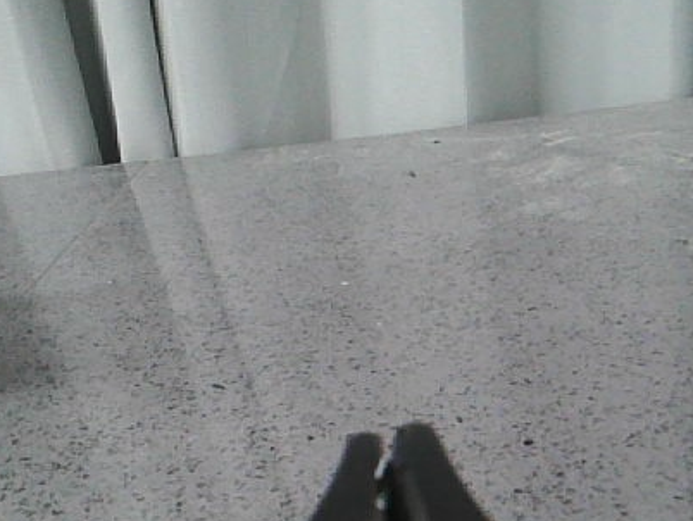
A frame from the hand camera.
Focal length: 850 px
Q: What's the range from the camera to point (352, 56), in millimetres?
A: 658
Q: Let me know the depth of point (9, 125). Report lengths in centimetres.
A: 68
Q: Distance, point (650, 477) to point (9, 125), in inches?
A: 23
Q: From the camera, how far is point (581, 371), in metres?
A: 0.31
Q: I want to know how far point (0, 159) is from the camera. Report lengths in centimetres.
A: 70
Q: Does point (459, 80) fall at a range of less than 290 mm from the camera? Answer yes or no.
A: no
